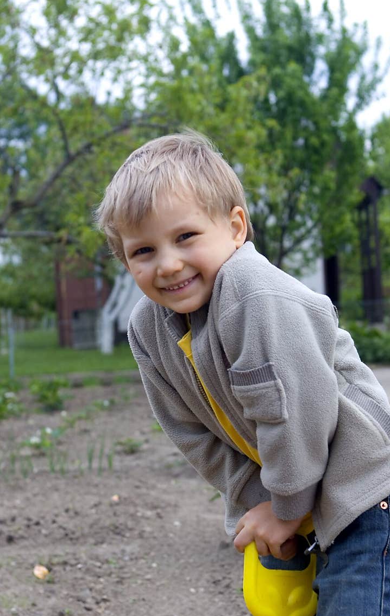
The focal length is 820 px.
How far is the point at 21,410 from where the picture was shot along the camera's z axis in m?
8.57

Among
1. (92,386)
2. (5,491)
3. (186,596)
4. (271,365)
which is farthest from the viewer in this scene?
(92,386)

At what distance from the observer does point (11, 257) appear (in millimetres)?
29313

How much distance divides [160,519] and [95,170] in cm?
665

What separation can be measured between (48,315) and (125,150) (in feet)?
82.7

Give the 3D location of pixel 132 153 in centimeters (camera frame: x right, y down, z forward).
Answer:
(-14, -34, 182)

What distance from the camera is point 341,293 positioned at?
79.7 ft

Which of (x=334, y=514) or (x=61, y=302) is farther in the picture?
(x=61, y=302)

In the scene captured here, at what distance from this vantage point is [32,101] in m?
10.2

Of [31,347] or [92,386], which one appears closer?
[92,386]

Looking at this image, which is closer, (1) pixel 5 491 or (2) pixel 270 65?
(1) pixel 5 491

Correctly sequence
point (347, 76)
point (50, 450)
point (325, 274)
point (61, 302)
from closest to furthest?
point (50, 450)
point (347, 76)
point (325, 274)
point (61, 302)

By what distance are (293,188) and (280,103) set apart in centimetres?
145

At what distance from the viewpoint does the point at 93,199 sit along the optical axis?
32.1 ft

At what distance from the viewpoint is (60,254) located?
14.8 meters

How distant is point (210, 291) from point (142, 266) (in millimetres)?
149

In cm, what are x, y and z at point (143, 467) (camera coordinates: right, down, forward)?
(-35, 108, 551)

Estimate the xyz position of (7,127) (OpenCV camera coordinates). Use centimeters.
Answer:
(-297, -287, 1306)

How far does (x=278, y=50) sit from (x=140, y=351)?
12372 mm

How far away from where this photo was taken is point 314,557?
1808 millimetres

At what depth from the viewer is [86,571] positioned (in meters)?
3.55

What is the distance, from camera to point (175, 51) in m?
9.47

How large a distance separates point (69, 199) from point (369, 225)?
10.0 metres
